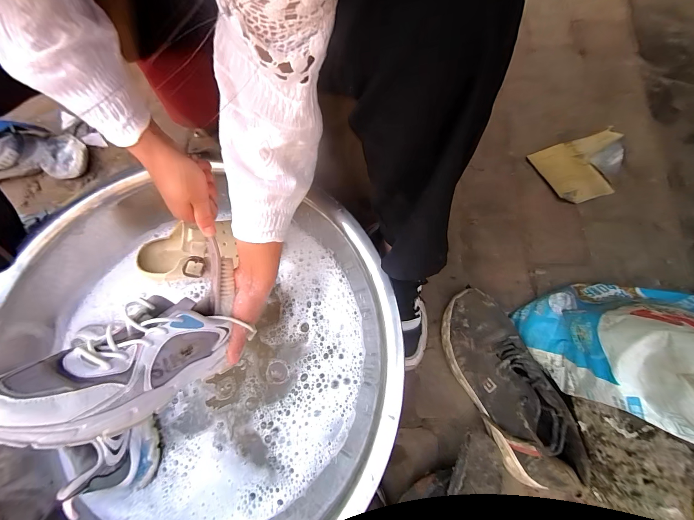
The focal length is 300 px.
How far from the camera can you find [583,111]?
0.69 metres

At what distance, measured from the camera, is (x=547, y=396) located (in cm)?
41.4

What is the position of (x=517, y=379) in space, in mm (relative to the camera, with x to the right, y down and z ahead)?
(253, 178, 441)

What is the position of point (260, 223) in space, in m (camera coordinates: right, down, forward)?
(-0.109, -0.046, 0.375)

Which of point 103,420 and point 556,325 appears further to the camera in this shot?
point 556,325

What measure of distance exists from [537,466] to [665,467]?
0.439 ft

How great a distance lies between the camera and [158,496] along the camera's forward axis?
1.408 ft

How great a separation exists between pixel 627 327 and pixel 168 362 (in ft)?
1.70

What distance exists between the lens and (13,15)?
0.804 ft

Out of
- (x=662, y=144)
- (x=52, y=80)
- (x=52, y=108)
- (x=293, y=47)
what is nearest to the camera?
(x=293, y=47)

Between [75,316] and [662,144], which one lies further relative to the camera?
[662,144]

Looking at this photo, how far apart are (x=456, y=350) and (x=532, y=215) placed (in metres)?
0.33

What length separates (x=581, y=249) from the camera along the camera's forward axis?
22.62 inches

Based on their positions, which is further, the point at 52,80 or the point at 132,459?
the point at 132,459

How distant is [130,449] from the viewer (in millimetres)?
428

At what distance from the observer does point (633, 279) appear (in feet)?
1.79

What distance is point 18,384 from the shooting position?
0.25 metres

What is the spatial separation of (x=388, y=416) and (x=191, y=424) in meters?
0.32

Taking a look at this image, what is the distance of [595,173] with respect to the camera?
0.63 metres

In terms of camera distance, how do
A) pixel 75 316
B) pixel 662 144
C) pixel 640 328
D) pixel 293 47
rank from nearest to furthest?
pixel 293 47
pixel 640 328
pixel 75 316
pixel 662 144

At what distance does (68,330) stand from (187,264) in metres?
0.25

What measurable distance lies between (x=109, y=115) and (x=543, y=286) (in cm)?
68.4

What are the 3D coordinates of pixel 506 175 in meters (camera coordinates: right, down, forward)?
(0.346, -0.183, 0.642)
